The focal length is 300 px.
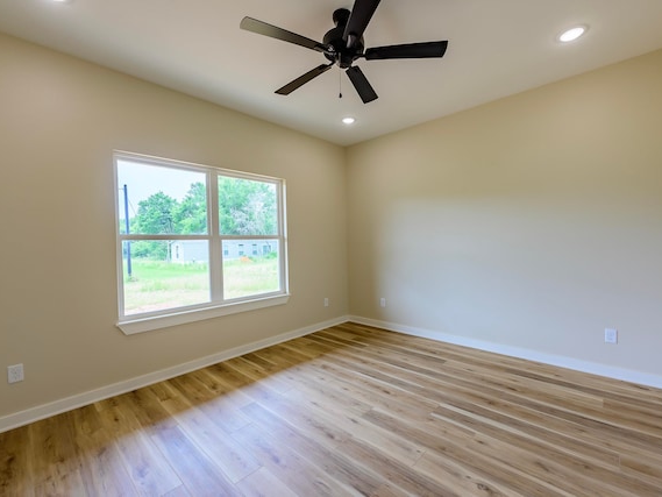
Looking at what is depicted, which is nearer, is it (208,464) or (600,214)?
(208,464)

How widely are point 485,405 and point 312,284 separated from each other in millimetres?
2562

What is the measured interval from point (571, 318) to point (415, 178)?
7.42ft

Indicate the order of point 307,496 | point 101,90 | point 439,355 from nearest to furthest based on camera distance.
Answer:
point 307,496 < point 101,90 < point 439,355

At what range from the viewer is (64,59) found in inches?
93.7

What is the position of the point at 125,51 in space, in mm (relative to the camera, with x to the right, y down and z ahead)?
(-1572, -1510, 2348)

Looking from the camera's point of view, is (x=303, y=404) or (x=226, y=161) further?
(x=226, y=161)

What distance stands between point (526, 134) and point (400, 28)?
1789mm

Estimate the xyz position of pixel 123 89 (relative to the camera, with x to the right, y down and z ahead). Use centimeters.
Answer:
(-178, -138, 264)

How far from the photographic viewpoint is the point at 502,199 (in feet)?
10.3

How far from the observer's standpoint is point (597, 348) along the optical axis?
8.55ft

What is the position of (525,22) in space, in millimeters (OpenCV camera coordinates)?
(1338, -1547, 1982)

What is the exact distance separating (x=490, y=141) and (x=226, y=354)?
3717 millimetres

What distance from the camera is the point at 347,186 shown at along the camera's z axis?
467 cm

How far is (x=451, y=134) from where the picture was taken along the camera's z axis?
3.49m

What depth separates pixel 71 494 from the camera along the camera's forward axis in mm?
1575

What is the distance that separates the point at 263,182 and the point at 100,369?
2.46 m

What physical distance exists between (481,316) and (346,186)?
8.69 ft

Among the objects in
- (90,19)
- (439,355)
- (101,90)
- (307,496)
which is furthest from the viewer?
(439,355)

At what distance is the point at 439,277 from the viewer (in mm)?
3664

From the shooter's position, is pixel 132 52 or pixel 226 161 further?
pixel 226 161

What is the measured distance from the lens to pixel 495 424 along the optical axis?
6.47ft

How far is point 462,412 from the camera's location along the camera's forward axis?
6.96ft
